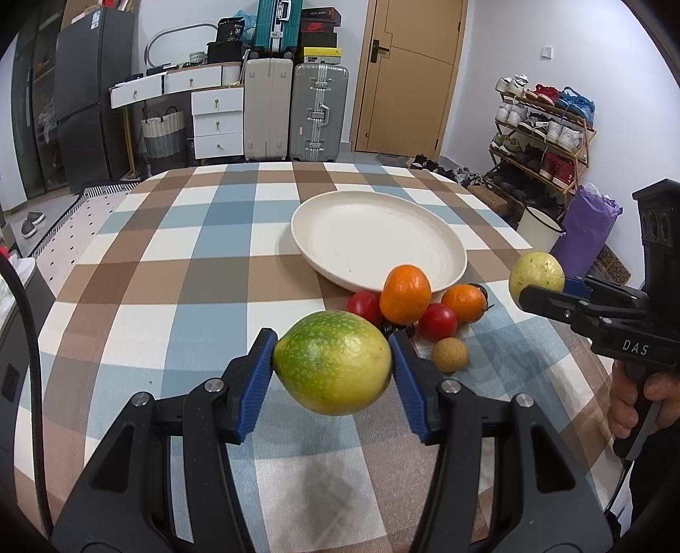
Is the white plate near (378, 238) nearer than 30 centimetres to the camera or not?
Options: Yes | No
No
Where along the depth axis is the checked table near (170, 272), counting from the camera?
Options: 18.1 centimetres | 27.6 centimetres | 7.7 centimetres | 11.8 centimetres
27.6 centimetres
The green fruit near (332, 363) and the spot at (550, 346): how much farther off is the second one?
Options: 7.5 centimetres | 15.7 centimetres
15.7 centimetres
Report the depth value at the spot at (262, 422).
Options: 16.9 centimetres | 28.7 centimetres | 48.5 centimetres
16.9 centimetres
